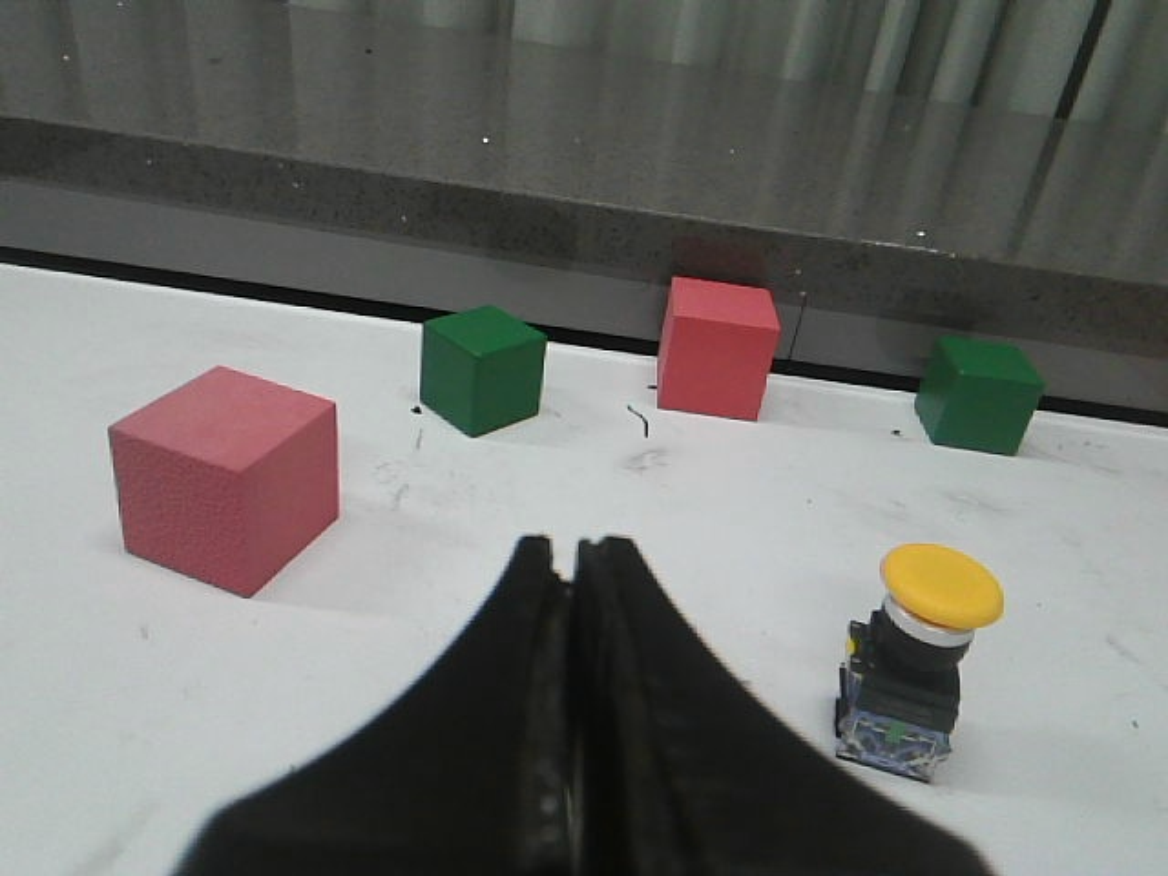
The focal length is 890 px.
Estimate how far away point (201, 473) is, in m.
0.321
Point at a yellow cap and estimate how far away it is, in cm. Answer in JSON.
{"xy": [942, 584], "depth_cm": 28.6}
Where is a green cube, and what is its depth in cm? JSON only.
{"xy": [480, 354], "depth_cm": 44.2}
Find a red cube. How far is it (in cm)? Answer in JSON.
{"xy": [225, 464], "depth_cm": 31.7}
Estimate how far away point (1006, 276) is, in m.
0.535
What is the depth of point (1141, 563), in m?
0.440
